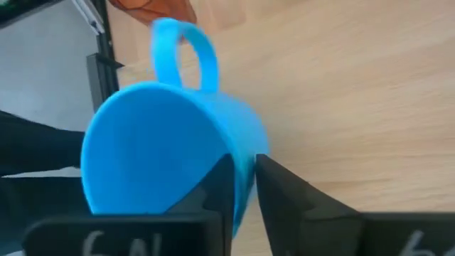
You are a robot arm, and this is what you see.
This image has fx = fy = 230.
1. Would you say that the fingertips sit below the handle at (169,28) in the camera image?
yes
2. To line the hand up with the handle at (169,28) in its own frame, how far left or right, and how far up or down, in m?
0.038 m left; 0.062 m up
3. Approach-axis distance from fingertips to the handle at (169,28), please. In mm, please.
23 mm
